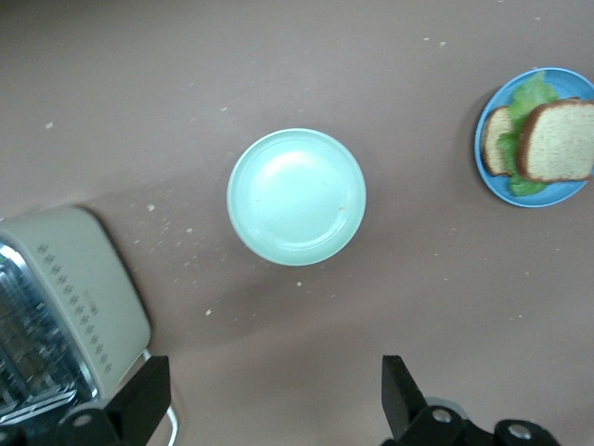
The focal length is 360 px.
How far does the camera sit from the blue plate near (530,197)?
54.5 centimeters
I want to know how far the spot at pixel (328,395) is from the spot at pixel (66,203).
51.5 centimeters
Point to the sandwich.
(547,139)
